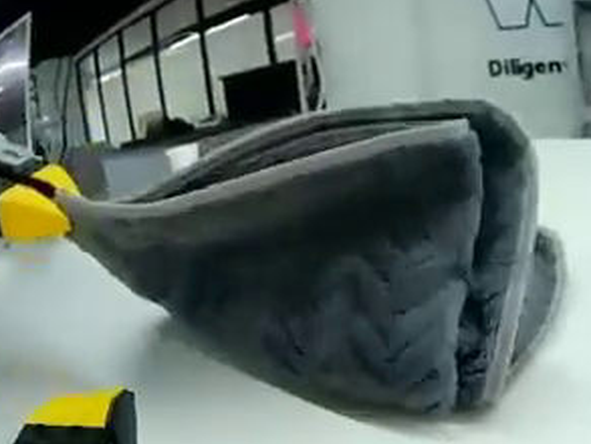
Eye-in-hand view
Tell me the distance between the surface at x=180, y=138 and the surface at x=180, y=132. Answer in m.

0.27 meters

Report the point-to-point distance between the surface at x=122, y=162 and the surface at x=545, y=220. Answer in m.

2.71 meters

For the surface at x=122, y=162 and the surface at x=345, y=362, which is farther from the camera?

the surface at x=122, y=162

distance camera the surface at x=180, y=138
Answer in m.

2.54 meters

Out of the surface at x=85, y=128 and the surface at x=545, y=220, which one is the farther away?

the surface at x=85, y=128

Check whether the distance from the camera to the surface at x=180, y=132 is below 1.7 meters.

no

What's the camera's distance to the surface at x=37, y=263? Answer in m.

0.56 meters

